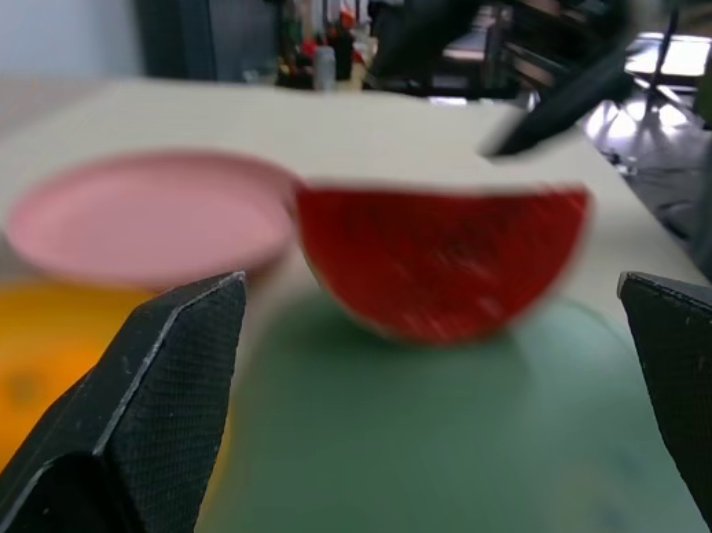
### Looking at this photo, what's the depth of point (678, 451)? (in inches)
Around 3.2 inches

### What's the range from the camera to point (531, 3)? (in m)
Around 0.244 meters

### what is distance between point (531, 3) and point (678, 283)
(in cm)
Around 20.4 centimeters

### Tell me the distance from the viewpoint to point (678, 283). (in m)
Around 0.087 meters

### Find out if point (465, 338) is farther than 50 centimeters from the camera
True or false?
False

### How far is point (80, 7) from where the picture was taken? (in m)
Around 0.947 meters

